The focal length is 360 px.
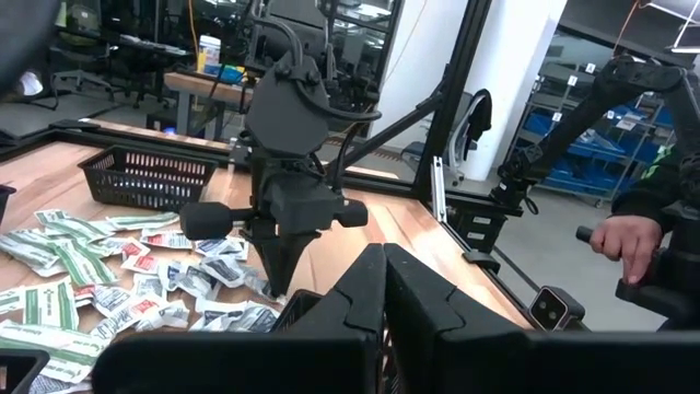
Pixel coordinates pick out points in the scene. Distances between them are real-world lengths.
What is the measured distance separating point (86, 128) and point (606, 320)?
2.640m

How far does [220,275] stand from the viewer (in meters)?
0.372

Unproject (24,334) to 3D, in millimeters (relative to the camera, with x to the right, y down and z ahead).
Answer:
(-239, 98, 256)

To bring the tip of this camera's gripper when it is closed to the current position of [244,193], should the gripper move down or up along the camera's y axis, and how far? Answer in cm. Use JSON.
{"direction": "up", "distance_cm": 3.1}

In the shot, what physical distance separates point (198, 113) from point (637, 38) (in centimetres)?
462.9

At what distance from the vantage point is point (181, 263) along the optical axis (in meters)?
0.379

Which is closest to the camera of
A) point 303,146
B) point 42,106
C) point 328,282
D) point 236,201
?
point 303,146

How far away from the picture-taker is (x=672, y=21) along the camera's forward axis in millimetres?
3833

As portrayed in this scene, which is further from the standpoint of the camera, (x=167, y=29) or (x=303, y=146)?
(x=167, y=29)

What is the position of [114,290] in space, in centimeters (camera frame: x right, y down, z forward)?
(-21.4, 8.1, 31.6)

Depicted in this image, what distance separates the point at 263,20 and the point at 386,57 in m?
3.579

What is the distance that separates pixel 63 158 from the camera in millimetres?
573

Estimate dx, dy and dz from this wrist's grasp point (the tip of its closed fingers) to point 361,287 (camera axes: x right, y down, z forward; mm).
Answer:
(-8, -1, -35)

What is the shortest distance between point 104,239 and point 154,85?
4.089m

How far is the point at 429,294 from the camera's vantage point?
0.071 m

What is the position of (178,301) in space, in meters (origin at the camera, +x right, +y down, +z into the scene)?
(-0.162, 0.094, 0.329)

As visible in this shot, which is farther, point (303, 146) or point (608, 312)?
point (608, 312)

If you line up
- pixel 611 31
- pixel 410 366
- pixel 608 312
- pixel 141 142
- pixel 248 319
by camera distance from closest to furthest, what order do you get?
pixel 410 366 < pixel 248 319 < pixel 141 142 < pixel 608 312 < pixel 611 31

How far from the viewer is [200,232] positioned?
301 mm

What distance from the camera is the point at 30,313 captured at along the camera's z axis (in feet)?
0.893

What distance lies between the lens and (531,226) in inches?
134.13

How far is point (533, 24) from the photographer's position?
11.075ft

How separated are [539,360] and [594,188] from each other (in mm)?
5410

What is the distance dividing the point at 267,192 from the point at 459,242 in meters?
0.421

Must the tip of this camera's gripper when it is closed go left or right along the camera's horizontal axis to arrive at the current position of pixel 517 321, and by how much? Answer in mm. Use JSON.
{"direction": "right", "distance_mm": 198}

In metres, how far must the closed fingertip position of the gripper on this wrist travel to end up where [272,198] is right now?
0.221
